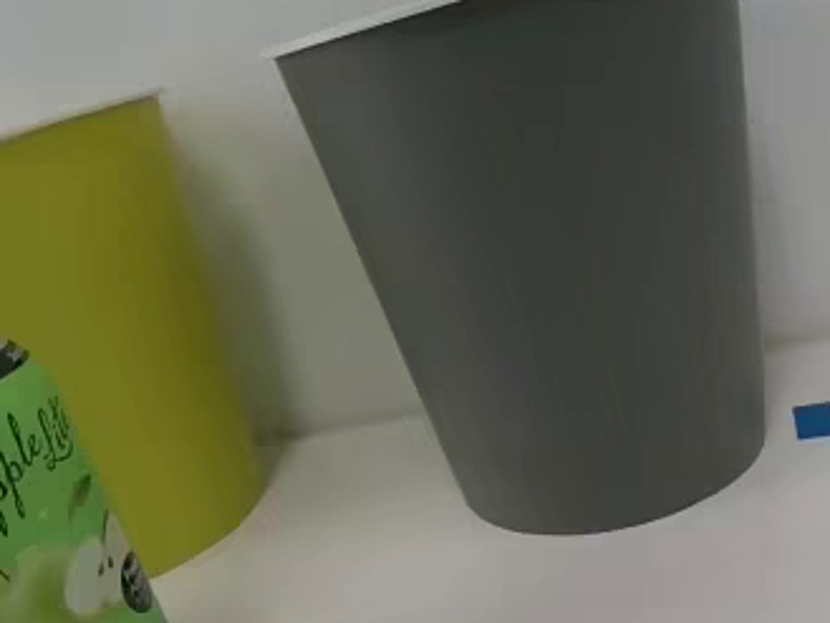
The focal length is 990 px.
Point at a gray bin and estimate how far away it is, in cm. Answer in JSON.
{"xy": [558, 230], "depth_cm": 38.1}
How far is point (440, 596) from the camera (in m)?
0.432
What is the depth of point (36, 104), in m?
0.580
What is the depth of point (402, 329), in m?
0.446
